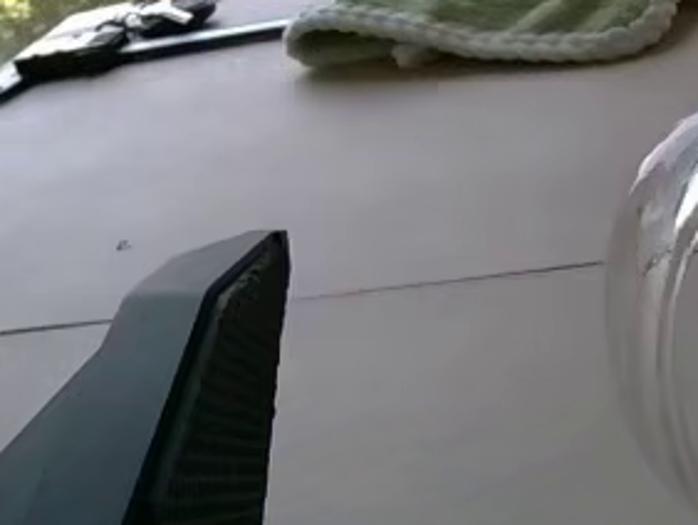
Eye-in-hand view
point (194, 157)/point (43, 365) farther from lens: Point (194, 157).
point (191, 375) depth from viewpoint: 3 in.
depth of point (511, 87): 15 in.
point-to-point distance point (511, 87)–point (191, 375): 13 in.
